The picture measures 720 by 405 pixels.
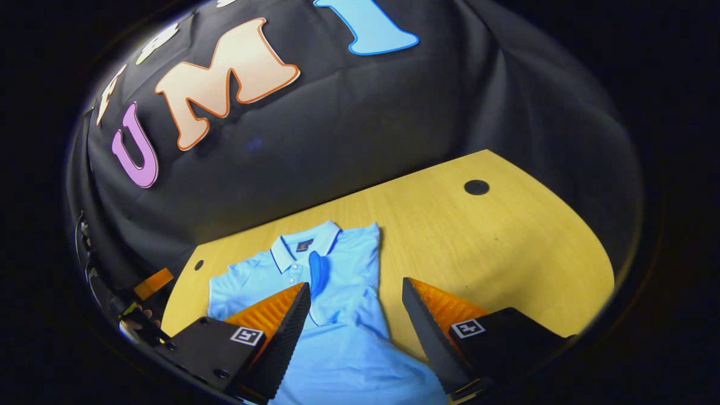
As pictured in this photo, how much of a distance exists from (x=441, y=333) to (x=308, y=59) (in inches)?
18.82

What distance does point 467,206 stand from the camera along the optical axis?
0.319 meters

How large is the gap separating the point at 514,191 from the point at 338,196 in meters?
0.413

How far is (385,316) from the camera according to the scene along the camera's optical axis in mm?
216

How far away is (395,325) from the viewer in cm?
19.9

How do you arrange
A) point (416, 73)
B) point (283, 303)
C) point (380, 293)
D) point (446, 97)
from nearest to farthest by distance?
point (283, 303)
point (380, 293)
point (416, 73)
point (446, 97)

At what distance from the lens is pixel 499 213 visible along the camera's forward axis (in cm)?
27.4

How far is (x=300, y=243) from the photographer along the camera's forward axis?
405 mm

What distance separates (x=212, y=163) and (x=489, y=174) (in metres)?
0.651

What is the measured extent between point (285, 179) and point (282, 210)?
4.34 inches

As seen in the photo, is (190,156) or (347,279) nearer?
(347,279)

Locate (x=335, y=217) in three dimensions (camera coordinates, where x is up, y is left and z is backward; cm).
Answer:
(-3.9, 5.6, -43.8)

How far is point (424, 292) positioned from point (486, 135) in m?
0.560

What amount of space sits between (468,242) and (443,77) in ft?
1.372

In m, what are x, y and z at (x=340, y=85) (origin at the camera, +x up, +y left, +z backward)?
(0.272, 0.037, -0.324)

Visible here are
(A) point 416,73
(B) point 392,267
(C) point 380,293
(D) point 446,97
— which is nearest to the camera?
(C) point 380,293

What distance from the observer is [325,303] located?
0.823 feet

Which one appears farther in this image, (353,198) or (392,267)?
(353,198)

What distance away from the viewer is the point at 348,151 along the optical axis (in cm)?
41.7

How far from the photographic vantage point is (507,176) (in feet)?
1.082

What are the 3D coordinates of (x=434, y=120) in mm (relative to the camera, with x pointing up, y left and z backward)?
(224, -182, -404)

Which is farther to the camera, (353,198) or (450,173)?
(353,198)

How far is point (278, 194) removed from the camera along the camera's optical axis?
0.454 m
